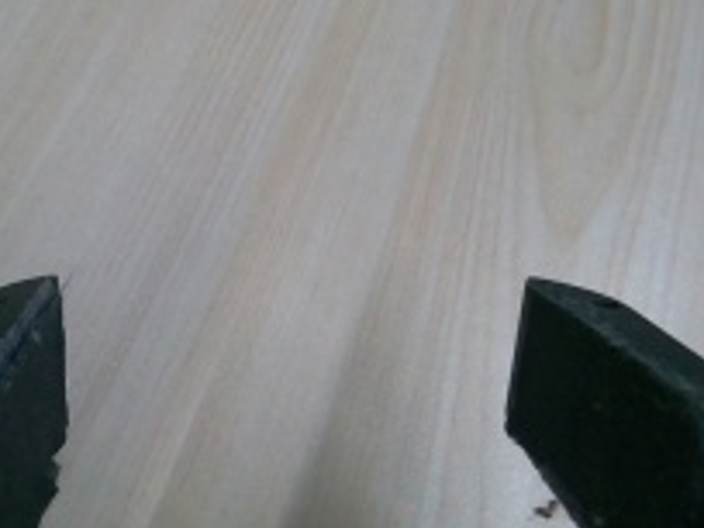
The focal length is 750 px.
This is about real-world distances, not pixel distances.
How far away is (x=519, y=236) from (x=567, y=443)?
8.6cm

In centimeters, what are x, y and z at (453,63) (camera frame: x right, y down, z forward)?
(2.5, -5.1, 19.8)

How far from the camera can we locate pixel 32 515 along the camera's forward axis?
8.0 cm

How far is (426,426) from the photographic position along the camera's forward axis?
147 mm

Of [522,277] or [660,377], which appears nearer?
[660,377]

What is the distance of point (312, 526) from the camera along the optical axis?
0.439 ft

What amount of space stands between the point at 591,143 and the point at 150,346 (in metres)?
0.116

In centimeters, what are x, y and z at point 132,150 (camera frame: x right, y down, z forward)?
(-5.1, -2.6, 16.8)

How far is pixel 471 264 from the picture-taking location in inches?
6.61

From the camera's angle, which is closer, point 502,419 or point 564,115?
point 502,419

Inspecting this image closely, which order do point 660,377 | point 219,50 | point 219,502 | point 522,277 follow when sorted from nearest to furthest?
point 660,377
point 219,502
point 522,277
point 219,50

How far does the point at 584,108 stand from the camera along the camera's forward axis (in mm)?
196

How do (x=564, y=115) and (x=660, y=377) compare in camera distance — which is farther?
(x=564, y=115)

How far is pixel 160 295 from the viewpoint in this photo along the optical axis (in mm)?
151

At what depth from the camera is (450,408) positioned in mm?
150

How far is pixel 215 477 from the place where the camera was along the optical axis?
135 mm

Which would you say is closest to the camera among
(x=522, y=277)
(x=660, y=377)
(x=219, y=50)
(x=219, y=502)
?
(x=660, y=377)

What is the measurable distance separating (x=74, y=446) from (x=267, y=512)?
1.49 inches

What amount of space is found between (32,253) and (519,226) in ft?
0.351

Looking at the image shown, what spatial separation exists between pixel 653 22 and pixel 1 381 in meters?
0.200

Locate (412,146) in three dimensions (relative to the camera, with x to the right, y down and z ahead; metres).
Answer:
(0.013, -0.028, 0.182)

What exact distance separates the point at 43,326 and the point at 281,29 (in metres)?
0.131

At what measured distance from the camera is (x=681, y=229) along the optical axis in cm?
18.2
